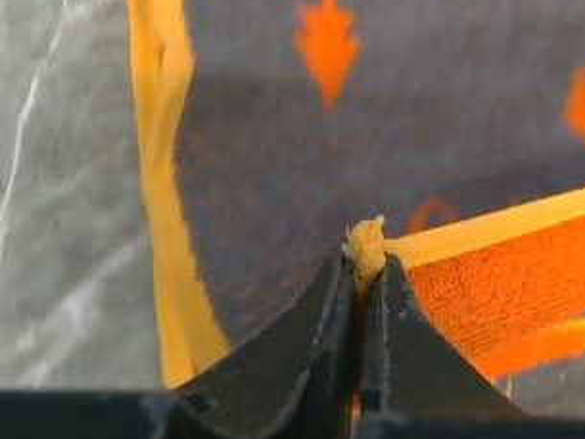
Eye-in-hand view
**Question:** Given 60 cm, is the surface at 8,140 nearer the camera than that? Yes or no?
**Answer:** yes

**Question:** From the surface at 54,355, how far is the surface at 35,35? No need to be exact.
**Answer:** roughly 10 cm

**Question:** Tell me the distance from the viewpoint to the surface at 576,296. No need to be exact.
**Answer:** roughly 18 cm

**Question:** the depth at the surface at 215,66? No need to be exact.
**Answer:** roughly 24 cm

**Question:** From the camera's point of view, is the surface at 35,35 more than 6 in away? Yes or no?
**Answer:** yes

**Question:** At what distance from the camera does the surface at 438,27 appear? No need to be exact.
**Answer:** roughly 28 cm

